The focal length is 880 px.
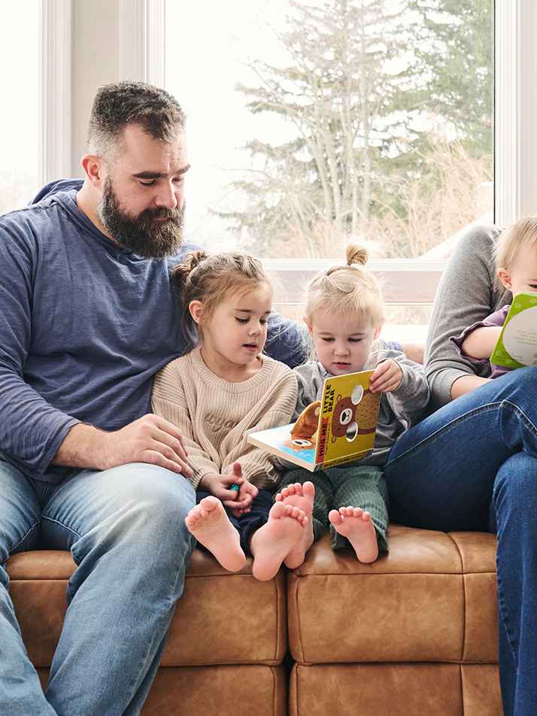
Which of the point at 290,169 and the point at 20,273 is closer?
the point at 20,273

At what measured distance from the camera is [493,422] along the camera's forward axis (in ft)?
4.83

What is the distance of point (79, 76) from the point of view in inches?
109

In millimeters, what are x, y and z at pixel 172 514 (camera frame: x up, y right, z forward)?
(-247, -150, 1383)

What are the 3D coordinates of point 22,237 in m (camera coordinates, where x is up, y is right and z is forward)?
(0.24, -0.49, 1.80)

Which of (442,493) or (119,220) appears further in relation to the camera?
(119,220)

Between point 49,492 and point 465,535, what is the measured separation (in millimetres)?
753

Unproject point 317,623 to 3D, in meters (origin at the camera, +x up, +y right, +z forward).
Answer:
(-0.42, 0.08, 1.38)

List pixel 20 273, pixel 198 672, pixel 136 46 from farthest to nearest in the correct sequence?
1. pixel 136 46
2. pixel 20 273
3. pixel 198 672

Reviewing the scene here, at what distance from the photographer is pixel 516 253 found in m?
1.79

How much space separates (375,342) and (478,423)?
1.61 ft

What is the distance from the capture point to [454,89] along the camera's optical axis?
2815 mm

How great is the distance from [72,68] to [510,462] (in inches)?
78.0

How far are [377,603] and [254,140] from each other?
5.95 feet

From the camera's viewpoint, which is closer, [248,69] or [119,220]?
[119,220]

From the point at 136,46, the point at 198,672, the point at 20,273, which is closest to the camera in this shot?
the point at 198,672

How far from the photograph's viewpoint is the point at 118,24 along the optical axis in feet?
9.02

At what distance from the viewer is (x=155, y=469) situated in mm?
1527

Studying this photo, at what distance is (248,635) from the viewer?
4.56 feet

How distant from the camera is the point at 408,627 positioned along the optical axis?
137cm

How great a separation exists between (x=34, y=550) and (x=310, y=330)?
689mm

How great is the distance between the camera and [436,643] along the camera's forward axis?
138cm

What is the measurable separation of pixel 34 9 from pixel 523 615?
2432mm
